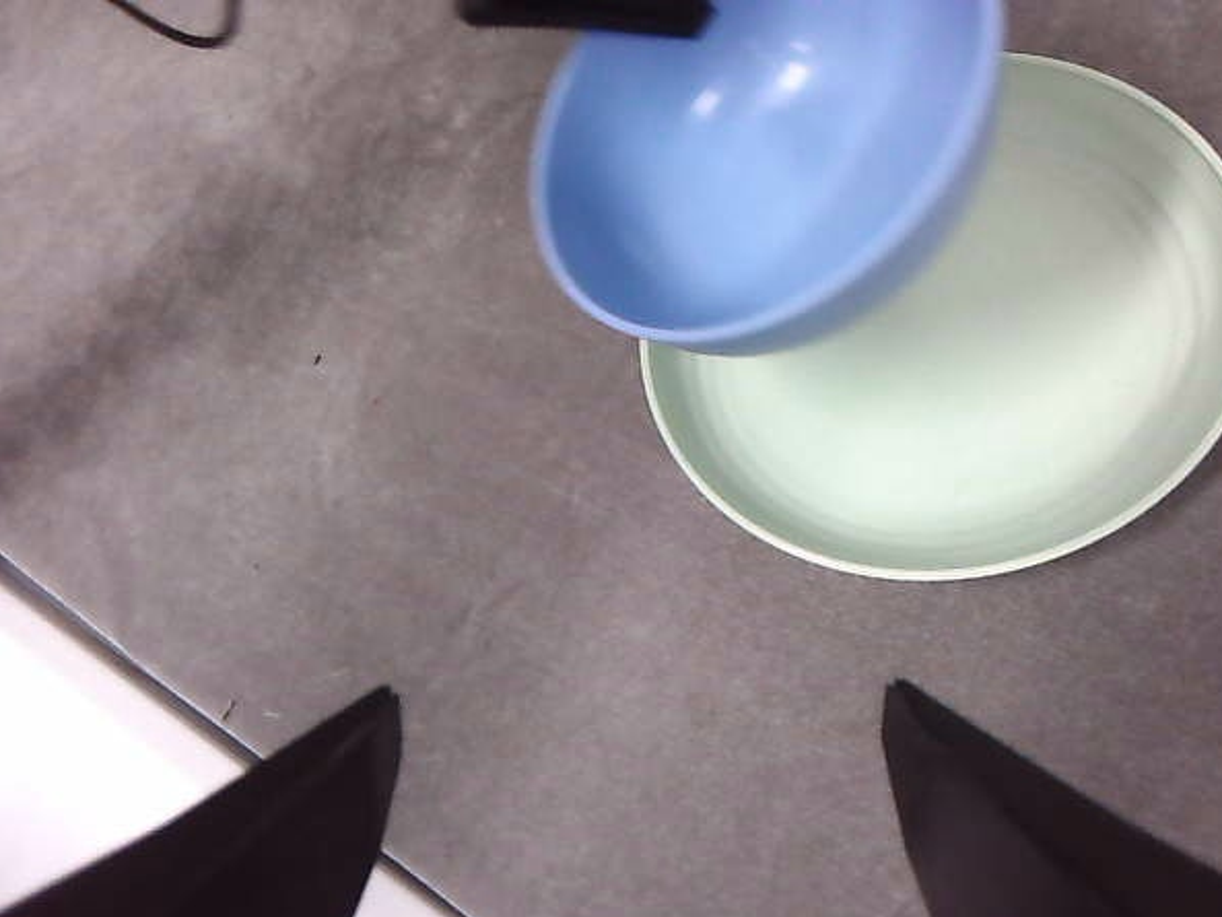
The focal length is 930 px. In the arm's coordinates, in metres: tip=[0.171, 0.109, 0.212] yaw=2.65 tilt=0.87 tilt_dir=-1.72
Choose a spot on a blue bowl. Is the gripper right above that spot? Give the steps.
Blue bowl: at (740, 184)
Going straight down, the gripper lands at: (863, 834)
Gap right in the picture: about -0.007 m
Gap up in the picture: about 0.181 m
Picture right, in the arm's axes = (cos(yaw), sin(yaw)) = (cos(2.65), sin(2.65)) = (-0.882, 0.472)
Picture up, in the arm's axes = (-sin(yaw), cos(yaw)) = (-0.472, -0.882)
Move = gap right * picture right + gap up * picture up = -0.007 * (-0.882, 0.472) + 0.181 * (-0.472, -0.882) = (-0.079, -0.163) m
Target = tip + move = (0.171, 0.109) + (-0.079, -0.163) = (0.092, -0.054) m
Length of the move = sqrt((-0.079)^2 + (-0.163)^2) = 0.181 m
Lined up (within 0.02 m)? 0.181 >= 0.02, so no
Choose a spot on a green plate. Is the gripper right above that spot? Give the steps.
Green plate: at (1033, 392)
Going straight down, the gripper lands at: (863, 834)
Gap right in the picture: about 0.070 m
Gap up in the picture: about 0.138 m
Picture right, in the arm's axes = (cos(yaw), sin(yaw)) = (cos(2.65), sin(2.65)) = (-0.882, 0.472)
Picture up, in the arm's axes = (-sin(yaw), cos(yaw)) = (-0.472, -0.882)
Move = gap right * picture right + gap up * picture up = 0.070 * (-0.882, 0.472) + 0.138 * (-0.472, -0.882) = (-0.127, -0.089) m
Target = tip + move = (0.171, 0.109) + (-0.127, -0.089) = (0.044, 0.020) m
Length of the move = sqrt((-0.127)^2 + (-0.089)^2) = 0.155 m
Lined up (within 0.02 m)? 0.155 >= 0.02, so no
